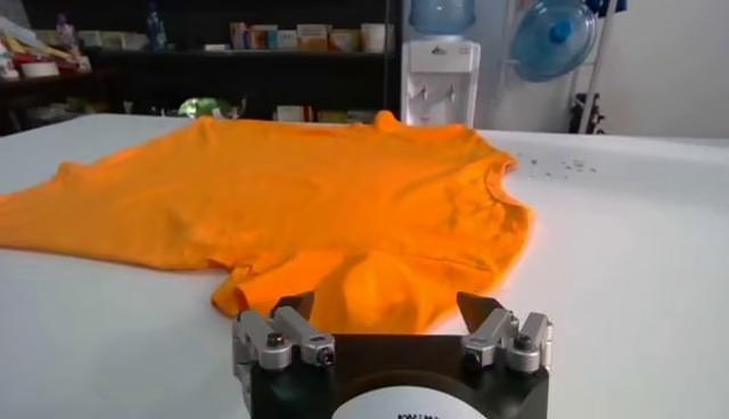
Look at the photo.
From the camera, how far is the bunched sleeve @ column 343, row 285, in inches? 10.1
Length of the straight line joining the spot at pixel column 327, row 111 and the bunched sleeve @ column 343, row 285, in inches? 70.5
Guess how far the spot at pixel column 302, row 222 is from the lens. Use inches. 14.4
